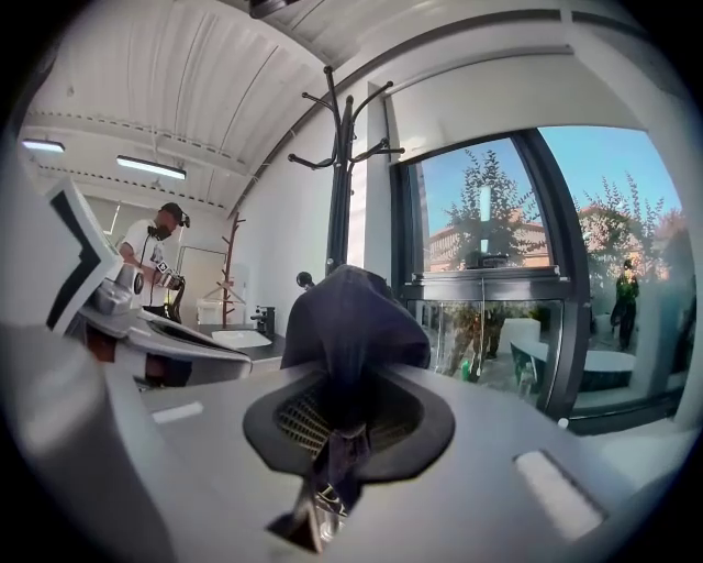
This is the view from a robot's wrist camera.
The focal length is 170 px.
The spot at pixel (201, 309) or the spot at pixel (296, 134): which one is farther away from the camera?
A) the spot at pixel (201, 309)
B) the spot at pixel (296, 134)
A
The spot at pixel (202, 263) or the spot at pixel (275, 355): which one is farther away from the camera?
A) the spot at pixel (275, 355)
B) the spot at pixel (202, 263)
B
The spot at pixel (271, 361) or the spot at pixel (386, 246): which one is farther away from the camera?
A) the spot at pixel (386, 246)
B) the spot at pixel (271, 361)
A
How far into the scene is the spot at pixel (376, 261), counting from the camera?
A) 67.4 cm
B) 130.6 cm
A
how far is the spot at pixel (296, 134) from the spot at pixel (386, 246) in real life
A) 179.5 cm
B) 274.4 cm
A
